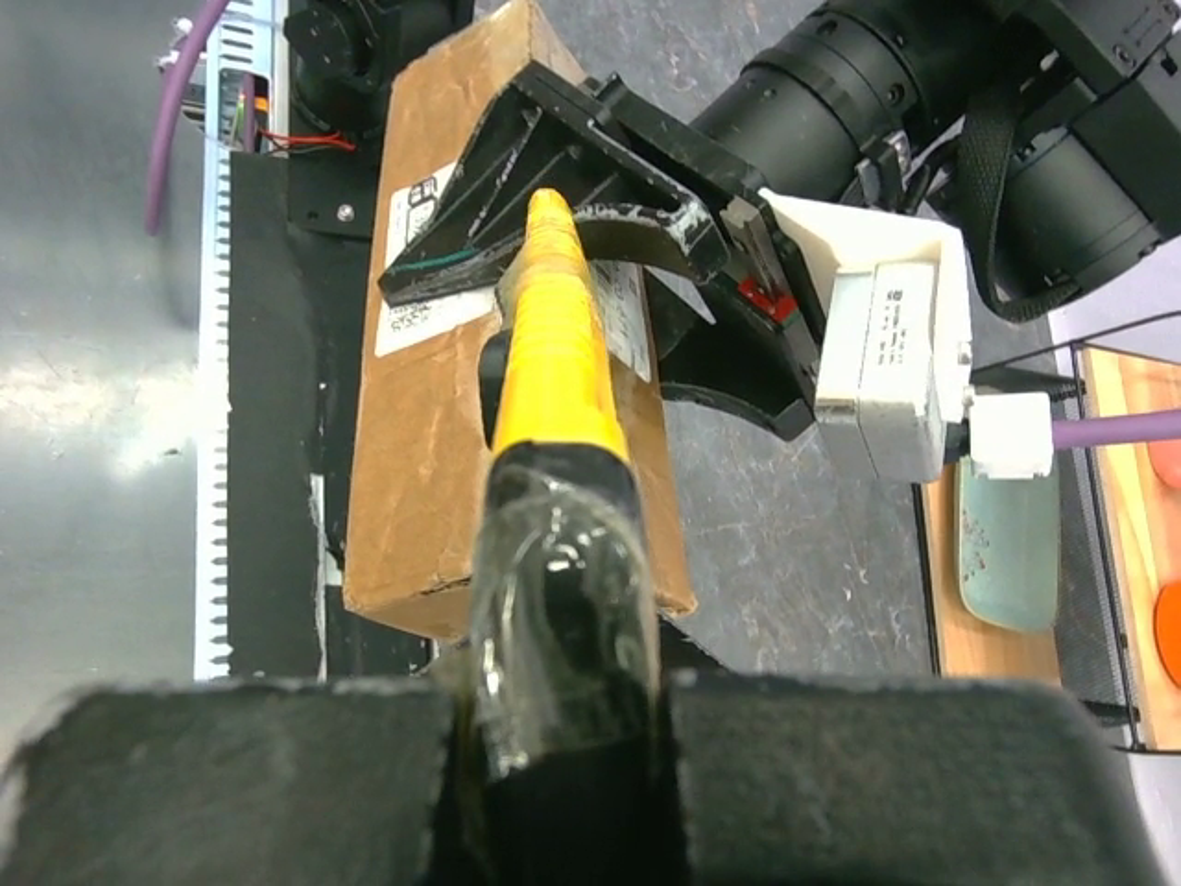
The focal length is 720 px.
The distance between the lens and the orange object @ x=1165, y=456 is 20.9 inches.
